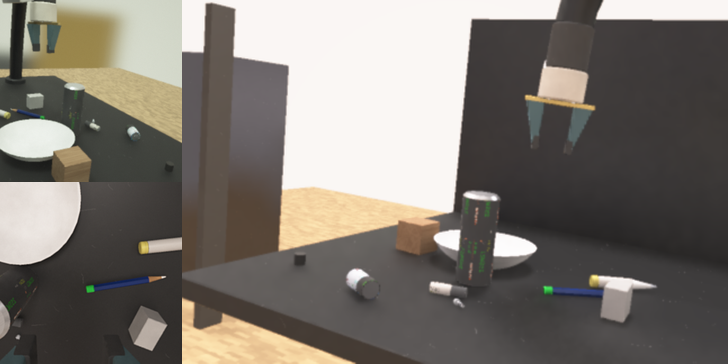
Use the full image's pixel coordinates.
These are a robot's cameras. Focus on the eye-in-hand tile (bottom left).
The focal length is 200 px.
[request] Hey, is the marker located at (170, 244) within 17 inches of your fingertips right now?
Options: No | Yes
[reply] Yes
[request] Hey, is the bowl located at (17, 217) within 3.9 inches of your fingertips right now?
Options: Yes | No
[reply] No
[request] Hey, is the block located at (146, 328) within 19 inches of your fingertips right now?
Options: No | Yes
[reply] Yes
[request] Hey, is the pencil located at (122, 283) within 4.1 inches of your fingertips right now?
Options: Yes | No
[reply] No
